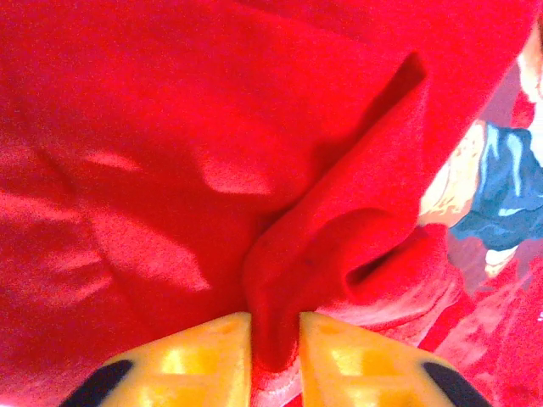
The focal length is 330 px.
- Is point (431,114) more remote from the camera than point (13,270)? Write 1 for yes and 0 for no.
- 1
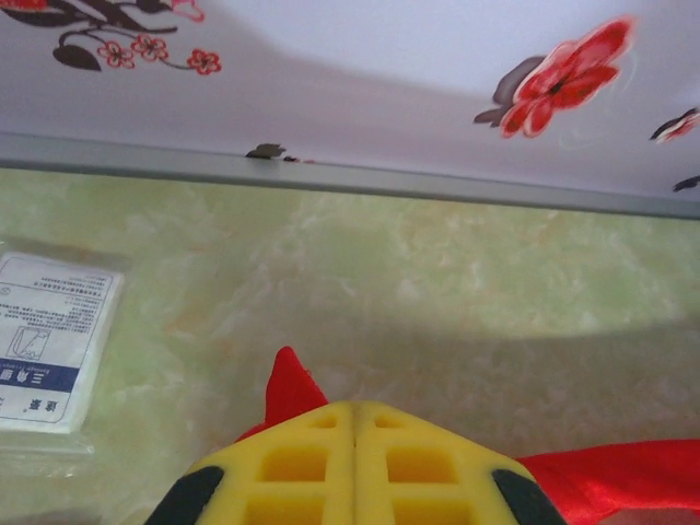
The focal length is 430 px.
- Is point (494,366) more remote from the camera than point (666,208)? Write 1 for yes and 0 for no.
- 0
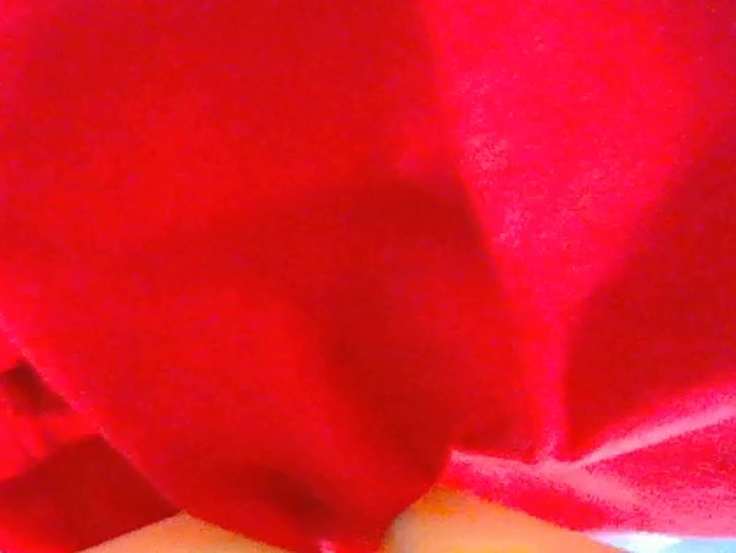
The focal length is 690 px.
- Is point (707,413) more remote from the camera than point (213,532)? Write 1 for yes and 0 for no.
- 1
